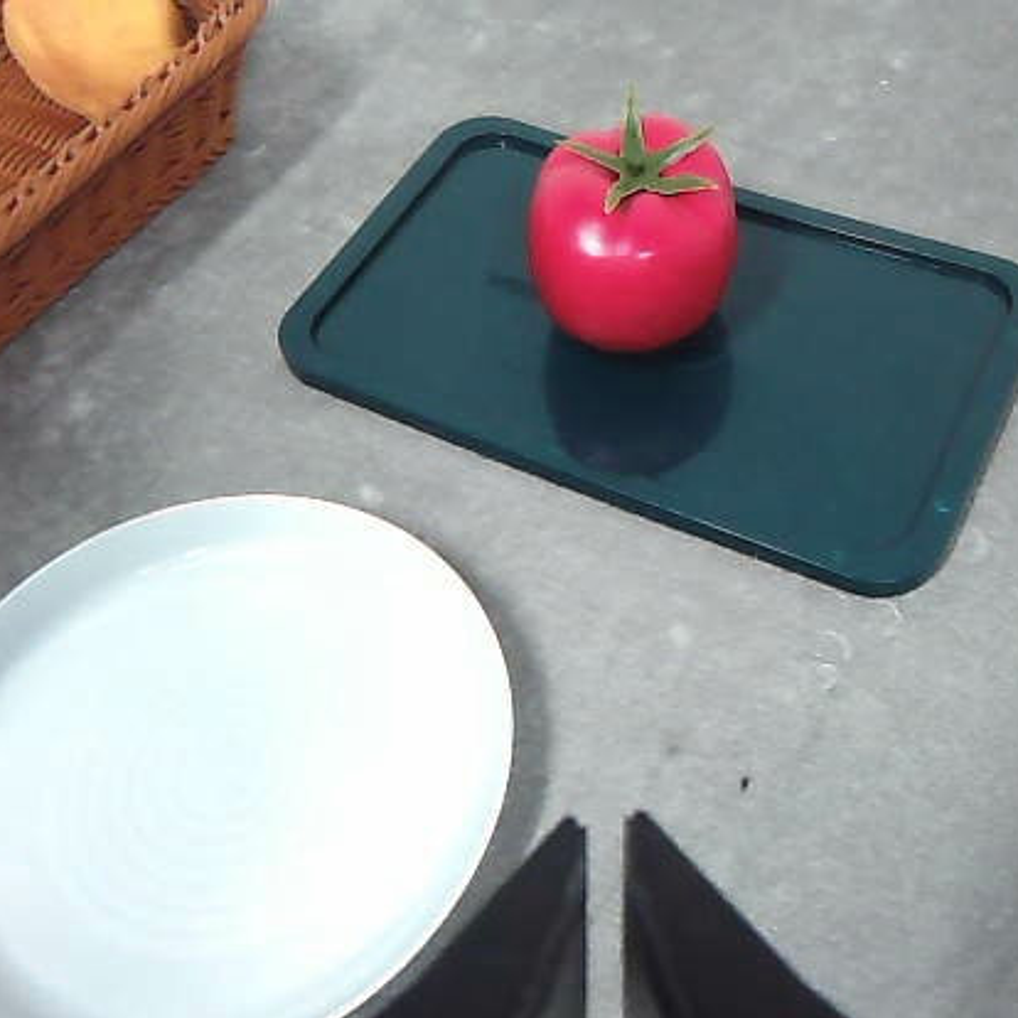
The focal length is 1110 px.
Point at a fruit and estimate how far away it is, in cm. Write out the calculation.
Pixel: (92, 45)
Edge pixels: (18, 61), (173, 61)
Apparent size = 173 - 18 = 155 px
Actual size ~ 6.7 cm
Depth = focal length * actual size / apparent size = 1110 * 6.7 / 155 = 48.0 cm
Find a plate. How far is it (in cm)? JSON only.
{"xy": [92, 788], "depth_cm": 34.1}
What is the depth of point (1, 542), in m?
0.400
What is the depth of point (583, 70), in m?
0.530
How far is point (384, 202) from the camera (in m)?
0.474
